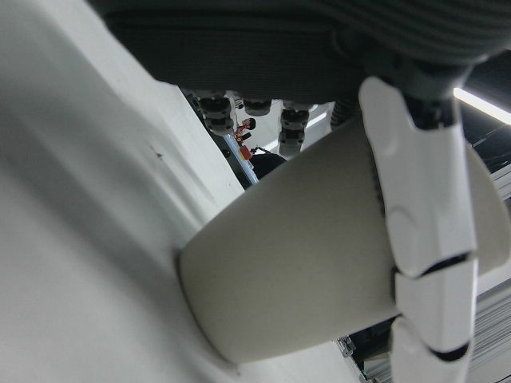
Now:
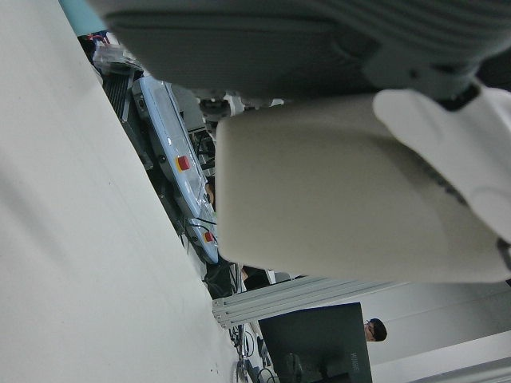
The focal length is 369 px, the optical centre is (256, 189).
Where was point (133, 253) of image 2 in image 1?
hidden
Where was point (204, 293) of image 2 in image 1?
hidden
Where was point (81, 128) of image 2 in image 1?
[198, 136]
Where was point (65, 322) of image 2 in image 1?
hidden
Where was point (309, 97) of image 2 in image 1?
moved
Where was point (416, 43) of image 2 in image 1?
on the gripper
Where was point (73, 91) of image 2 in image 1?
[179, 101]
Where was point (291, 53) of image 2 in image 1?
on the gripper
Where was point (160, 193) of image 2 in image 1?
hidden
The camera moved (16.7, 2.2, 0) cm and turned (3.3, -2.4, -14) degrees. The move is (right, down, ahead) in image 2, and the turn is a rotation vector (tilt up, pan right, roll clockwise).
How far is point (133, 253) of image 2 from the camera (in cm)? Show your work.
Same point in image 1: hidden, so can't triangulate
Depth by eye ≈ 47.2 cm
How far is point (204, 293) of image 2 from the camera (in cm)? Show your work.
Same point in image 1: hidden, so can't triangulate
Depth by eye ≈ 73.0 cm
